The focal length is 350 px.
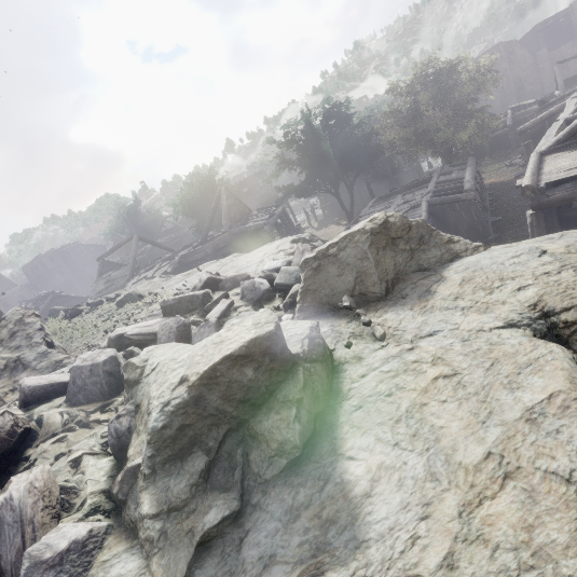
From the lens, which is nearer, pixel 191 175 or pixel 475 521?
pixel 475 521

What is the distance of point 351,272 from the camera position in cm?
327

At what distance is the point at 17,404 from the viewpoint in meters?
3.49

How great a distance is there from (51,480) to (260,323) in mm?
1775

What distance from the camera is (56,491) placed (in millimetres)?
2220

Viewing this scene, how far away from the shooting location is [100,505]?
85.9 inches

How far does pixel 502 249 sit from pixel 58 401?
436 cm

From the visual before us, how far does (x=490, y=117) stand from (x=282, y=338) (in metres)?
32.1

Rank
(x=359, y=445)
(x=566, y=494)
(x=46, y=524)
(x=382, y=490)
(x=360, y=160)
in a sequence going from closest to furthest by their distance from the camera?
(x=566, y=494)
(x=382, y=490)
(x=359, y=445)
(x=46, y=524)
(x=360, y=160)

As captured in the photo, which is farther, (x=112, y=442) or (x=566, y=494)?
(x=112, y=442)

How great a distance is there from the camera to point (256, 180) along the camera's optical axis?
46420 millimetres

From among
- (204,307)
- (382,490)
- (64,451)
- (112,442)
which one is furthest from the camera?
(204,307)

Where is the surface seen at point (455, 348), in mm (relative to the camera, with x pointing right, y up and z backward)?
(1017, -366, -2159)

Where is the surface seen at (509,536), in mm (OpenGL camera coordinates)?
(732, -823, -1191)

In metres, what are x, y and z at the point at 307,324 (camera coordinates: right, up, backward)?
(0.14, -0.27, -2.64)

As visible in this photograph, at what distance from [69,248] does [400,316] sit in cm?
6915

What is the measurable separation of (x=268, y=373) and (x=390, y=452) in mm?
760

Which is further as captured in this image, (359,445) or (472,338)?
(472,338)

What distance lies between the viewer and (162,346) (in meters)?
3.01

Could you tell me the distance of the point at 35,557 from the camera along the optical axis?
1731 millimetres

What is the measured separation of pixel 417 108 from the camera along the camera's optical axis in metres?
29.9

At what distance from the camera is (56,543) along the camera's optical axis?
71.9 inches

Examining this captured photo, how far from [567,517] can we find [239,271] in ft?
20.7
